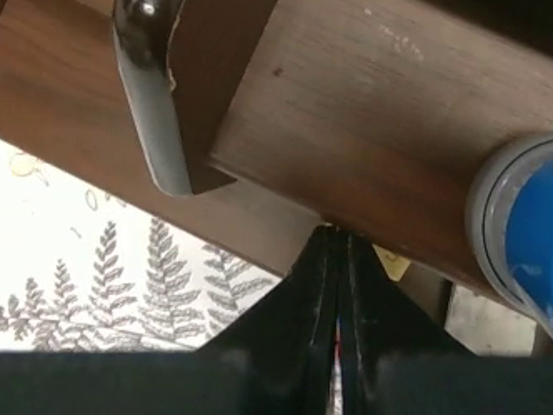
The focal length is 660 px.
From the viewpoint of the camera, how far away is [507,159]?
10.6 centimetres

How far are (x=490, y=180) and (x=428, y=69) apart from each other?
27 millimetres

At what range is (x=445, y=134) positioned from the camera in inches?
4.76

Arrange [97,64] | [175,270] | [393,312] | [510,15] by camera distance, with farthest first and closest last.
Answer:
[175,270] > [97,64] > [510,15] > [393,312]

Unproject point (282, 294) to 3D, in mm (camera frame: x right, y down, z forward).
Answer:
(1, 13, 103)

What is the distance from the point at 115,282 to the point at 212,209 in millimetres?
68

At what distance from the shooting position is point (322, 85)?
0.407ft

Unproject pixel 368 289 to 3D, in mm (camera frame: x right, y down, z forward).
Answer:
(15, 13, 103)

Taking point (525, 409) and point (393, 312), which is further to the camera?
point (393, 312)

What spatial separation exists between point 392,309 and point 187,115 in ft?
0.15

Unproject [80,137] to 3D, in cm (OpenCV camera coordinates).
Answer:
(-5.1, -1.9, 17.7)

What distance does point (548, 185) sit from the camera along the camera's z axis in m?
0.07

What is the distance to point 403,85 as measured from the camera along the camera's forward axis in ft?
0.40

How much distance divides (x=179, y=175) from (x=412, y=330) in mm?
57

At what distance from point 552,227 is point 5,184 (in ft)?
0.66

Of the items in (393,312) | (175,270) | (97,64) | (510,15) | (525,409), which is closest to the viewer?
(525,409)

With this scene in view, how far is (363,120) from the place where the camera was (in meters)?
0.12

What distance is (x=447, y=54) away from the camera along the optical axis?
119 mm

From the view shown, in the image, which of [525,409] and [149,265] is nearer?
[525,409]

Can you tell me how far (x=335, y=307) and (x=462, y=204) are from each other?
0.04m

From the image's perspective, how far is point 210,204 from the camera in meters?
0.17

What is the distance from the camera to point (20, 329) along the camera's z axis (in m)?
0.23

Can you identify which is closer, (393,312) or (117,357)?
(117,357)
